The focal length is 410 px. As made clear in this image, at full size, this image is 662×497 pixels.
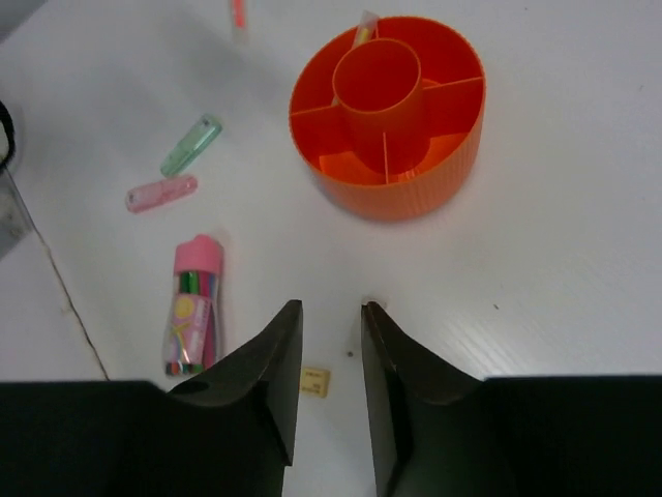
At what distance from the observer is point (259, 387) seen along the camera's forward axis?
0.074 m

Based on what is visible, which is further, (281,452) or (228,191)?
(228,191)

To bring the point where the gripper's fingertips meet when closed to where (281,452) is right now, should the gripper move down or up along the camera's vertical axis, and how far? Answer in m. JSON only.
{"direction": "down", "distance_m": 0.023}

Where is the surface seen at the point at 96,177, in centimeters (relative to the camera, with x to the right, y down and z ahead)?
(-29.2, -9.2, 48.7)

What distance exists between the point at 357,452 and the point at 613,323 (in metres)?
0.220

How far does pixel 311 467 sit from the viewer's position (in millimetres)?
329

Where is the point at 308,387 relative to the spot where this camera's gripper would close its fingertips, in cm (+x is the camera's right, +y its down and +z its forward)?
(-2.2, 9.1, 19.2)

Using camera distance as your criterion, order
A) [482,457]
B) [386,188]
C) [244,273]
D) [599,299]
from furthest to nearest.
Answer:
[244,273] → [599,299] → [386,188] → [482,457]

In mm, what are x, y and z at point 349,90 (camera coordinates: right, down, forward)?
(8, -120, 298)

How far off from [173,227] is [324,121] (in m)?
0.212

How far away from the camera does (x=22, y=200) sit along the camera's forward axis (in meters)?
0.510

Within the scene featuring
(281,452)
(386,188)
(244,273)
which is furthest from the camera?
(244,273)

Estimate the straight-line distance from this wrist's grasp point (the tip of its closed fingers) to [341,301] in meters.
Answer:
0.215

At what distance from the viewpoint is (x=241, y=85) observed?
0.468 meters

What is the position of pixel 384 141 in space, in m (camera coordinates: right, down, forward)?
(0.033, -0.080, 0.290)

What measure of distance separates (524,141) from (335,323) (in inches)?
9.19

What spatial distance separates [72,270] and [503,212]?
0.457 m

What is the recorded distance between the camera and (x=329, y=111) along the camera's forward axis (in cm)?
31.6

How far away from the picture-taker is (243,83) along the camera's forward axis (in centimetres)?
46.8

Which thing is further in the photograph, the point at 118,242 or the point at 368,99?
the point at 118,242

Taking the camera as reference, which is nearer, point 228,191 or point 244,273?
point 244,273

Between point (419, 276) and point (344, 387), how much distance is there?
113mm

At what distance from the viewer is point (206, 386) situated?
0.246ft

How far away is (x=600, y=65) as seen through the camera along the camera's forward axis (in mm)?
362

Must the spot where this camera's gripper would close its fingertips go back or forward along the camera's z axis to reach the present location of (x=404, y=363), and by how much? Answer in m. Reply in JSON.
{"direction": "back", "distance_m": 0.060}

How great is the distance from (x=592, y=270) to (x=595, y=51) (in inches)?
8.17

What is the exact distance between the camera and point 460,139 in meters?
0.332
